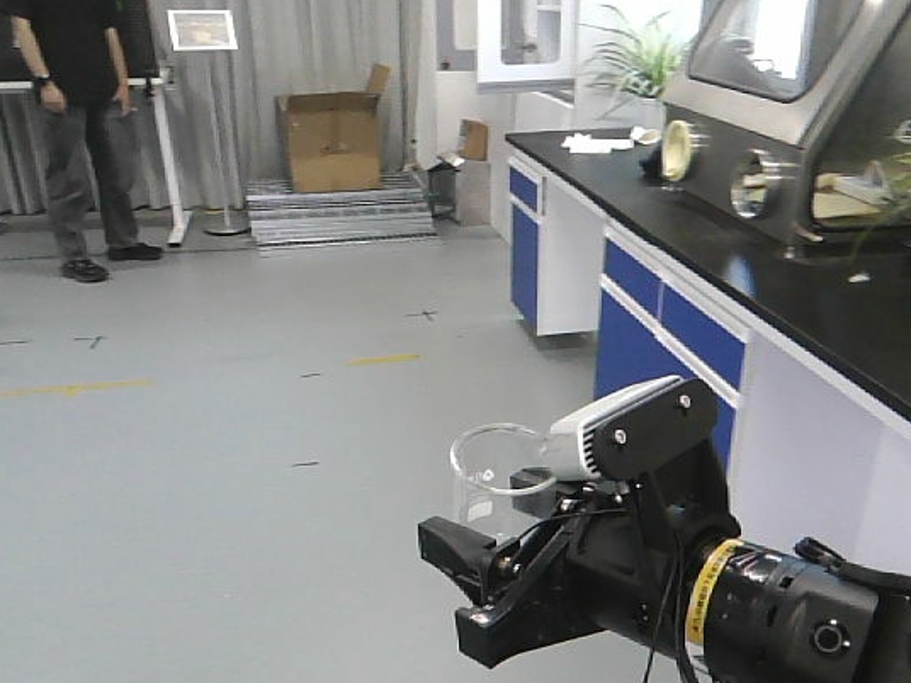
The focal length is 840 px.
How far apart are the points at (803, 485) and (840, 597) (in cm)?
168.3
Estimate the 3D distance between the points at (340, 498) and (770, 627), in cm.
204.8
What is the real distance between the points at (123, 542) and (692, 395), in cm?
210.4
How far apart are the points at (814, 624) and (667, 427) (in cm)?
9.2
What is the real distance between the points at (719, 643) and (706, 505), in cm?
6.4
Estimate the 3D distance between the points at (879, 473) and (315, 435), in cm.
155.5
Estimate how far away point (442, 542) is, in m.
0.42
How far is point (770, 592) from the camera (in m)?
0.32
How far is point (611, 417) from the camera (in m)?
0.33
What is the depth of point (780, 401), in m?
1.75
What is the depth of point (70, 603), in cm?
194.4
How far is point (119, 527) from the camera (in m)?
2.23
